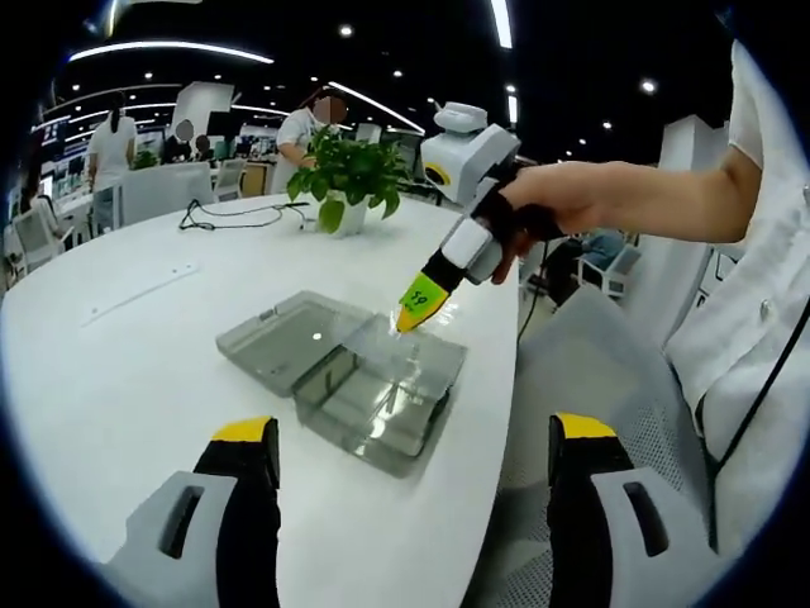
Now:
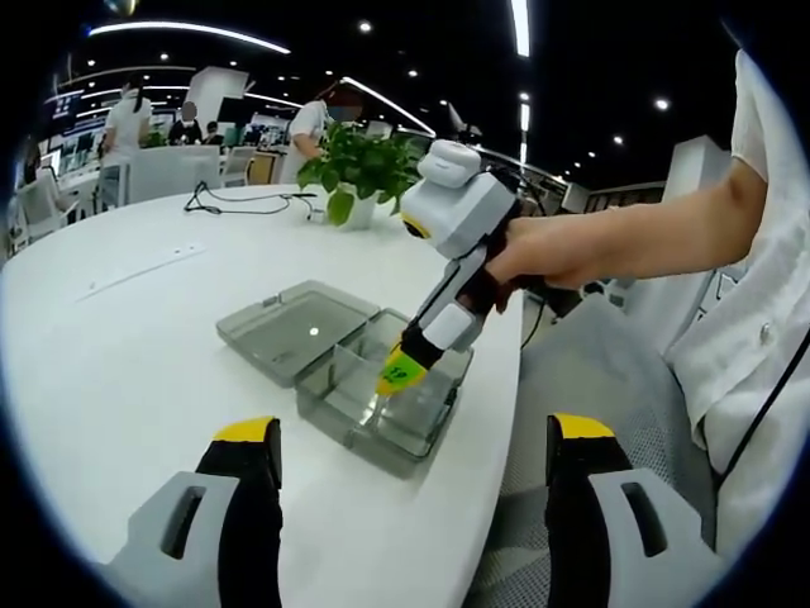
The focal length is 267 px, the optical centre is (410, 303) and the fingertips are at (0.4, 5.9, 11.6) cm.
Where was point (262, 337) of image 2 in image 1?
[260, 350]
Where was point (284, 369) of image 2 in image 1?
[282, 380]
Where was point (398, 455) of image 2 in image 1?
[394, 455]
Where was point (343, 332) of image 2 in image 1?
[338, 339]
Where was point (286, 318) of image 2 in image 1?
[282, 329]
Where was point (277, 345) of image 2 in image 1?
[275, 357]
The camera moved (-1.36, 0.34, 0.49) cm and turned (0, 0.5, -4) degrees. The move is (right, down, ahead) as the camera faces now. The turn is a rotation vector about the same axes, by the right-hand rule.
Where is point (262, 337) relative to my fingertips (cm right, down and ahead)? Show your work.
Match in image 1: (260, 350)
Lens distortion: too large to triangulate
Depth by eye ≈ 23.6 cm
Right of the camera ≈ -14.7 cm
Down from the camera ≈ 3.4 cm
Offset = (right, down, depth) - fingertips = (-14.7, 3.4, 23.6) - (0.4, 5.9, 11.6) = (-15.1, -2.5, 12.0) cm
Is that point where the fingertips would close? no
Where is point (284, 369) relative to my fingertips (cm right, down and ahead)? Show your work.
Match in image 1: (282, 380)
Lens distortion: too large to triangulate
Depth by eye ≈ 20.8 cm
Right of the camera ≈ -10.9 cm
Down from the camera ≈ 5.7 cm
Offset = (right, down, depth) - fingertips = (-10.9, 5.7, 20.8) - (0.4, 5.9, 11.6) = (-11.3, -0.2, 9.2) cm
Is that point where the fingertips would close? no
